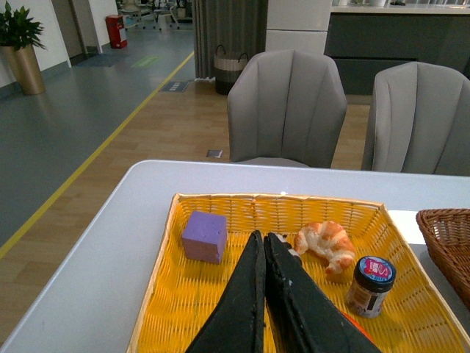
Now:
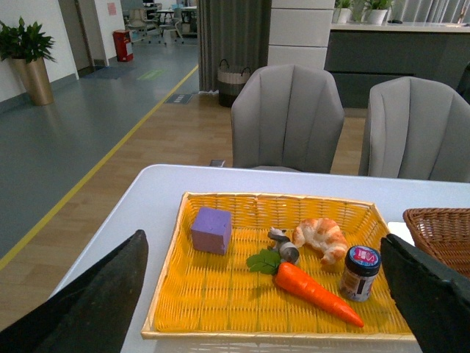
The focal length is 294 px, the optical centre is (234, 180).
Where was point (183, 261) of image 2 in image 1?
[174, 273]
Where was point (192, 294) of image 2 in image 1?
[184, 310]
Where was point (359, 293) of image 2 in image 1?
[370, 309]
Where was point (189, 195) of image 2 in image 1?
[180, 198]
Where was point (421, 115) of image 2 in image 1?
[429, 103]
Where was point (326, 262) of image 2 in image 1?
[332, 272]
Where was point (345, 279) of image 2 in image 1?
[354, 293]
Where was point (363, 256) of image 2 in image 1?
[375, 269]
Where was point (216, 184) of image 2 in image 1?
[211, 181]
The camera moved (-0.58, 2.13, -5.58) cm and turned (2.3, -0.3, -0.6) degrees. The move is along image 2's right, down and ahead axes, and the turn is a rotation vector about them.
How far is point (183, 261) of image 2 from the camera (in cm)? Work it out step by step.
Same point in image 1: (174, 273)
Lens distortion: small
Corrected for the turn = (174, 273) rotated by (-2.3, 0.3, 0.6) degrees = (174, 285)
Parallax in y = 285 - 261 = 24 px
Pixels from centre = 285 - 180 = 105 px
Depth = (focal length × move down - pixels from centre × move ahead) / parallax = (294 × 2.13 - 105 × (-5.58)) / 24 = (626.22 - (-585.9)) / 24 = 1212.12 / 24 = 50.5 cm
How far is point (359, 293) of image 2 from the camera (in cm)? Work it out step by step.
Same point in image 1: (370, 309)
Lens distortion: small
Corrected for the turn = (370, 309) rotated by (-2.3, 0.3, 0.6) degrees = (373, 325)
Parallax in y = 325 - 293 = 32 px
Pixels from centre = 325 - 180 = 145 px
Depth = (focal length × move down - pixels from centre × move ahead) / parallax = (294 × 2.13 - 145 × (-5.58)) / 32 = (626.22 - (-809.1)) / 32 = 1435.32 / 32 = 44.9 cm
